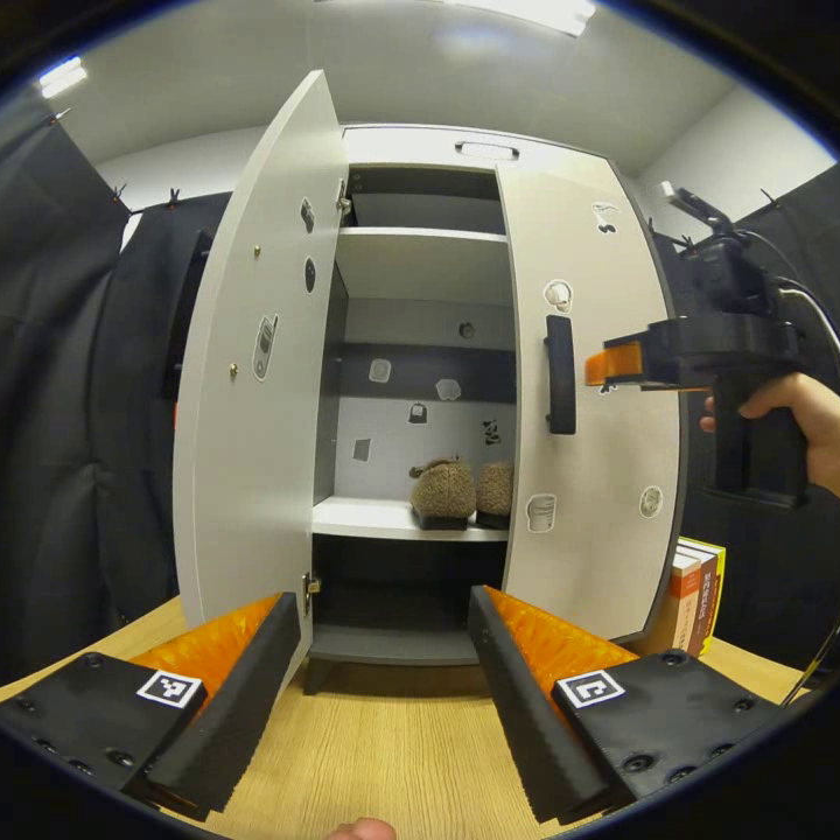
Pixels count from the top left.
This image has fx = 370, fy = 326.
Operator: farther from camera: the door handle @ column 559, row 324 or the brown fuzzy slipper @ column 446, row 480? Use a full sentence.
Robot: As for the door handle @ column 559, row 324 and the brown fuzzy slipper @ column 446, row 480, the farther away is the brown fuzzy slipper.
Operator: Determine whether the brown fuzzy slipper @ column 446, row 480 is narrower than 100mm. Return a boolean.
Robot: True
